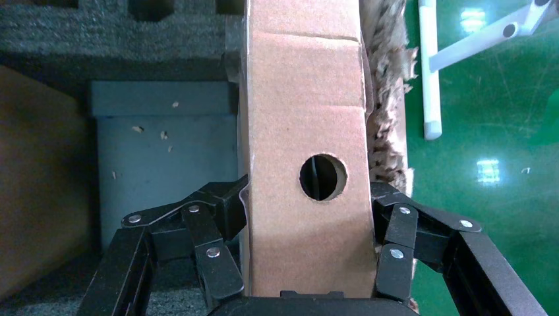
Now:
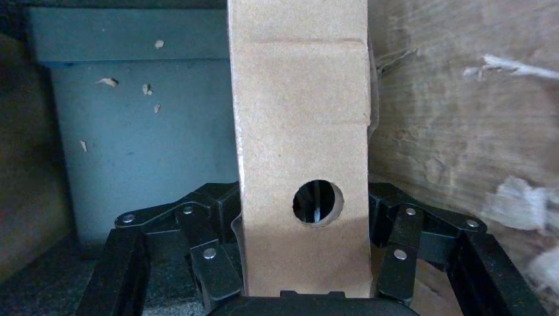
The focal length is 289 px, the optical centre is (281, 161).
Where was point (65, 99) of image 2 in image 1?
[105, 140]
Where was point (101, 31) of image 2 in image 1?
[136, 95]
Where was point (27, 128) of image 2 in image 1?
[73, 160]
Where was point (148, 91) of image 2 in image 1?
[165, 136]
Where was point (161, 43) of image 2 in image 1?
[176, 103]
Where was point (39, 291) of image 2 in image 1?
[73, 282]
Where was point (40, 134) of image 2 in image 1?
[80, 165]
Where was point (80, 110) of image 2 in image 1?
[114, 148]
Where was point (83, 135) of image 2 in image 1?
[114, 166]
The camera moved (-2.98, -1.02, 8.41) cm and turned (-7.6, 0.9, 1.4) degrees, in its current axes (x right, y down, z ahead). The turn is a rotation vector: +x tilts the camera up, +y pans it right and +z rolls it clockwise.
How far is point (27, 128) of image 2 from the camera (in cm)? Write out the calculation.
Match in image 1: (73, 160)
Lens distortion: small
Corrected for the turn = (73, 160) rotated by (7.6, -0.9, -1.4) degrees = (64, 126)
Disparity in x = 64 - 27 = 37 px
Pixels from centre = 64 - 281 = -217 px
Depth = (focal length * move right - pixels from centre * move ahead) / disparity = (289 * (-2.98) - (-217) * 8.41) / 37 = (-861.22 - (-1824.97)) / 37 = 963.75 / 37 = 26.0 cm
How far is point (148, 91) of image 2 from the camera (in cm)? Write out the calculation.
Match in image 1: (165, 136)
Lens distortion: small
Corrected for the turn = (165, 136) rotated by (7.6, -0.9, -1.4) degrees = (156, 99)
Disparity in x = 156 - 148 = 8 px, too small to triangulate
Depth ~ 25.3 cm
